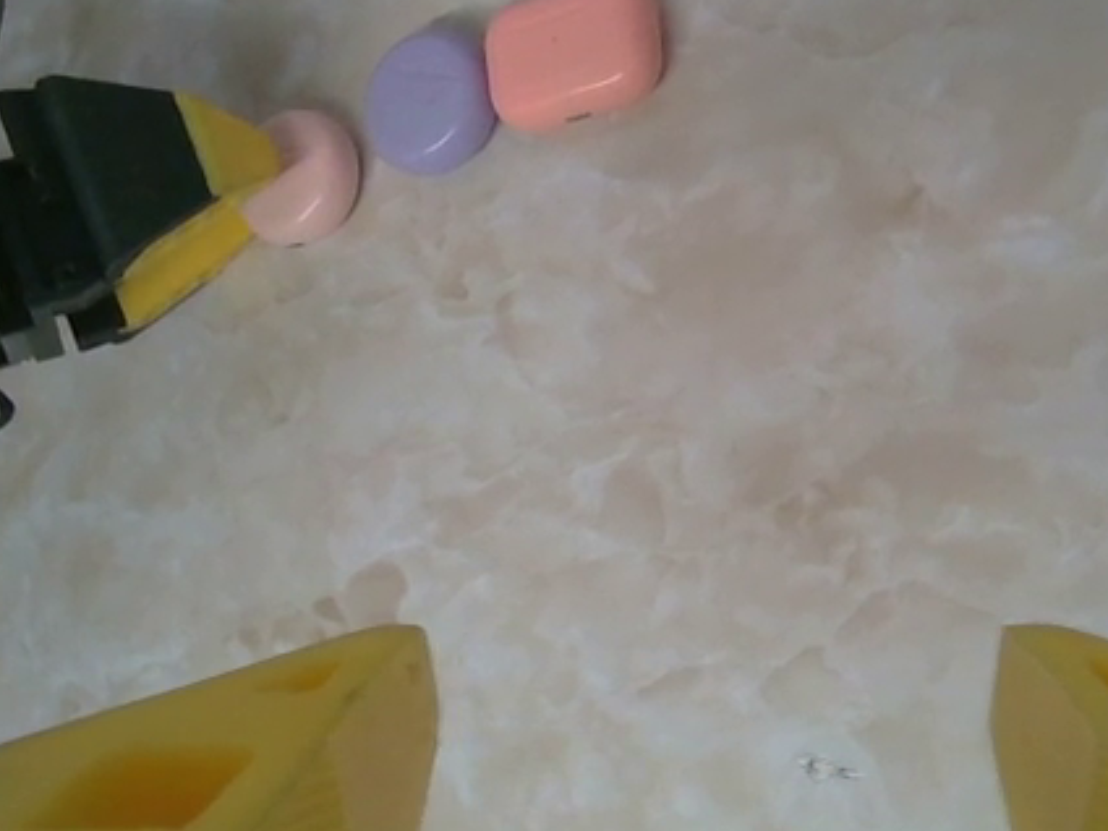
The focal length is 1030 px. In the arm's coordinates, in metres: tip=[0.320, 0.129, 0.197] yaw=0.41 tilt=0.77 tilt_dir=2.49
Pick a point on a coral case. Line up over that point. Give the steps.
Coral case: at (576, 45)
Where the gripper would land: (1026, 559)
Offset right in the picture ≈ -0.121 m
Offset up in the picture ≈ 0.152 m
Picture right, in the arm's axes = (cos(yaw), sin(yaw)) = (cos(0.41), sin(0.41)) = (0.917, 0.399)
Picture up, in the arm's axes = (-sin(yaw), cos(yaw)) = (-0.399, 0.917)
Move = offset right × picture right + offset up × picture up = -0.121 × (0.917, 0.399) + 0.152 × (-0.399, 0.917) = (-0.172, 0.091) m
New position = tip + move = (0.320, 0.129) + (-0.172, 0.091) = (0.148, 0.220) m
Length of the move = √((-0.172)² + 0.091²) = 0.195 m
Lined up already (within 0.02 m)? 0.195 ≥ 0.02, so no
